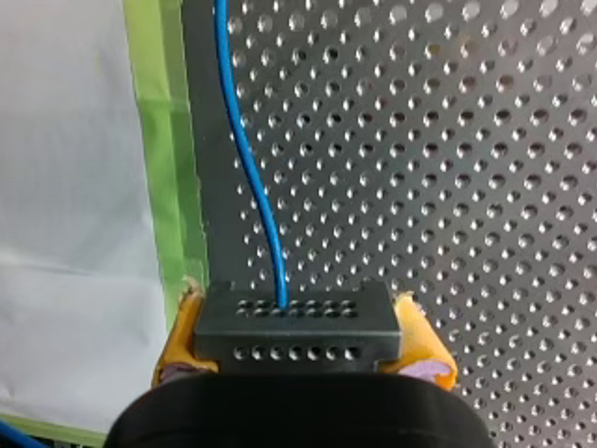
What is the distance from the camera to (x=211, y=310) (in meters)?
0.114

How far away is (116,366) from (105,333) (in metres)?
0.038

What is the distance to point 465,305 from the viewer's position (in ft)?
1.297

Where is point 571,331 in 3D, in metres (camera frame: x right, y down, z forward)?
(0.184, 0.073, 0.383)

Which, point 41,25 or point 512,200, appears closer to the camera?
point 512,200

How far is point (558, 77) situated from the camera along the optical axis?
319 mm

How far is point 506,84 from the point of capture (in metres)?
0.331

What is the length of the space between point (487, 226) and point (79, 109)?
0.302 meters

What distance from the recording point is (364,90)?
35.3cm

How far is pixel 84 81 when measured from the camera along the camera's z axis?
1.326ft

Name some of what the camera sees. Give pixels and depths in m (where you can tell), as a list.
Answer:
- perforated table (495, 187): 0.355 m
- blue cable (258, 187)
- black connector (297, 316): 0.114 m

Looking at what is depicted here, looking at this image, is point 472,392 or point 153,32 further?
point 472,392

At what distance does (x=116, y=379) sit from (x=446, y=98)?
393 millimetres

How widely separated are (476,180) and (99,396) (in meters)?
0.414

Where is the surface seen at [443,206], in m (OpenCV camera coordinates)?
(0.094, -0.011, 0.368)

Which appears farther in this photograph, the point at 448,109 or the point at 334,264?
the point at 334,264

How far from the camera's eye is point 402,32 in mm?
331

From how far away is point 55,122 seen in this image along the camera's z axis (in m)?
0.431
